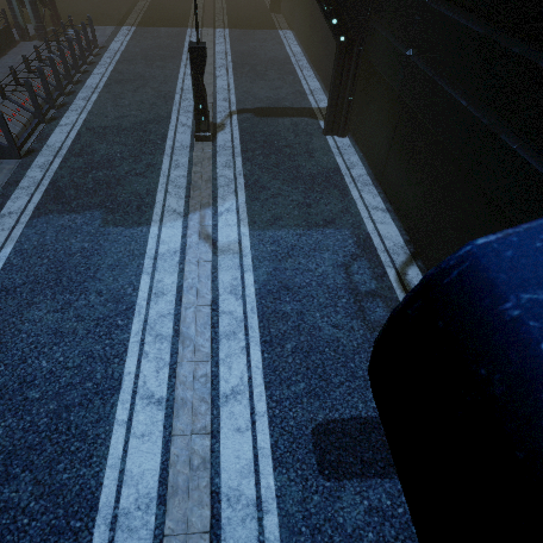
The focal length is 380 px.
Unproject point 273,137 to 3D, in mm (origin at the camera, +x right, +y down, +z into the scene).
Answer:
(29, -4203, 12606)

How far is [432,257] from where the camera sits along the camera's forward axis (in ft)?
26.1

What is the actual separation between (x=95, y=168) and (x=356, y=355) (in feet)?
28.3

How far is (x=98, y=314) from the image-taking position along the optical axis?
6.76m

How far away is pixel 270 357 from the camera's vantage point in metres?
6.30

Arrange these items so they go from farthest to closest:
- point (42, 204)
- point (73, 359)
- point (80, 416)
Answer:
point (42, 204) > point (73, 359) > point (80, 416)

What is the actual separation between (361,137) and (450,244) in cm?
597

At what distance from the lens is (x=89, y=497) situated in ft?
14.9

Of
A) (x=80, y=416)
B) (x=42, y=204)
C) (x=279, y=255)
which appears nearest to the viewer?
(x=80, y=416)

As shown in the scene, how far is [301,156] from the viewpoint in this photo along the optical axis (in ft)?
38.5

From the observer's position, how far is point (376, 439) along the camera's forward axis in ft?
17.5

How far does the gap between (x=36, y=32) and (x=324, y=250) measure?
63.5 feet

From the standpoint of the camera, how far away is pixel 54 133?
1201 centimetres

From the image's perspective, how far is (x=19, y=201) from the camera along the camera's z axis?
9234 millimetres

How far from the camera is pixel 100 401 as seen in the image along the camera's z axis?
5.51 metres

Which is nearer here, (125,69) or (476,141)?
(476,141)

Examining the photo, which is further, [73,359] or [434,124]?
[434,124]

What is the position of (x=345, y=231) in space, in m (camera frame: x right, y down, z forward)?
(1.72, -0.89, 9.07)

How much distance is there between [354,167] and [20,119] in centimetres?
1004

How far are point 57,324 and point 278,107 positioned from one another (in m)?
11.2

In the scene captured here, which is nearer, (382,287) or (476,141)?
(476,141)

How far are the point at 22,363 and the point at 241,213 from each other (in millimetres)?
5564

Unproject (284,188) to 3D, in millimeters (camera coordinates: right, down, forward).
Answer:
(309, -2142, 10342)
